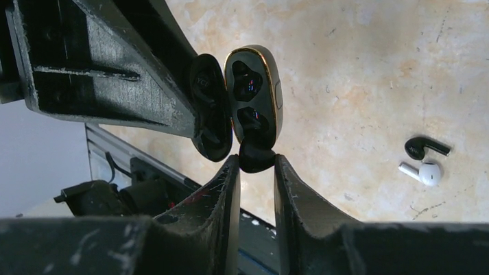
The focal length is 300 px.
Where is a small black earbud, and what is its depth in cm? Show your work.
Position in the image: (256, 158)
Opposite edges: (241, 144), (266, 169)
Apparent span = sqrt((266 - 241)^2 + (169 - 144)^2) = 35 px
Real span: about 1.7 cm
Distance from the camera = focal length * real span / apparent span = 300 * 1.7 / 35 = 14.6 cm
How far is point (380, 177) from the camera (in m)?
0.264
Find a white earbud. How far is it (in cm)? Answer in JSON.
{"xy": [422, 172], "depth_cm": 23.0}
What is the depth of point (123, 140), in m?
0.569
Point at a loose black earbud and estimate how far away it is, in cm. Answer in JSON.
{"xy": [415, 146], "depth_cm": 23.0}
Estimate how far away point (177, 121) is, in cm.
13.3
